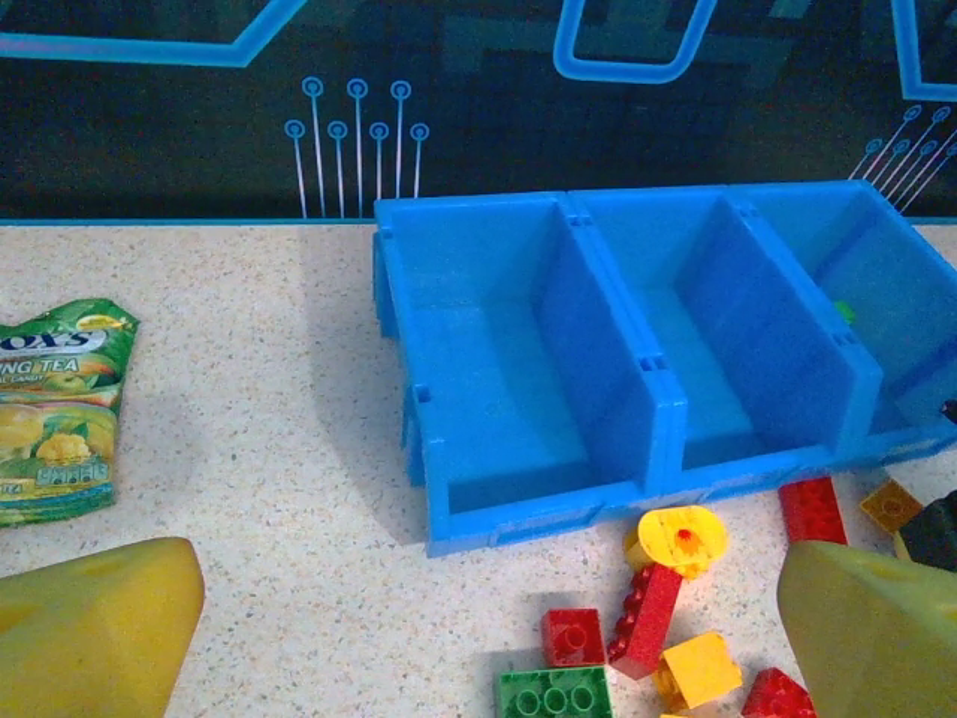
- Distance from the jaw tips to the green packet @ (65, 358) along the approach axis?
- About 29.0 centimeters.
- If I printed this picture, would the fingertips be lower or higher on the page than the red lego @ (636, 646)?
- In the picture, the fingertips appear higher than the red lego @ (636, 646).
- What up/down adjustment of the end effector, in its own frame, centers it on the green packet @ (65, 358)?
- You'd move 11.2 centimeters down.
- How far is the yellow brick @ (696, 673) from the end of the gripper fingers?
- Something like 31.2 centimeters.
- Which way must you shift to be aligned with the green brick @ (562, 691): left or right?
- The answer is right.
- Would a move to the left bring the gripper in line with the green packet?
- Yes
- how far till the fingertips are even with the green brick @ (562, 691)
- Approximately 14.2 centimeters.
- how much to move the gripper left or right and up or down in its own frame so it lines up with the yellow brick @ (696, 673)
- It's 12.3 centimeters right and 24.4 centimeters down.
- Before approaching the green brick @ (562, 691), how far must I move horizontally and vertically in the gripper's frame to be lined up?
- It's 4.5 centimeters right and 24.8 centimeters down.
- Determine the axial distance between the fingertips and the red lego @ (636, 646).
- Roughly 16.1 centimeters.
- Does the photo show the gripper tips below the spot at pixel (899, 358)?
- Yes.
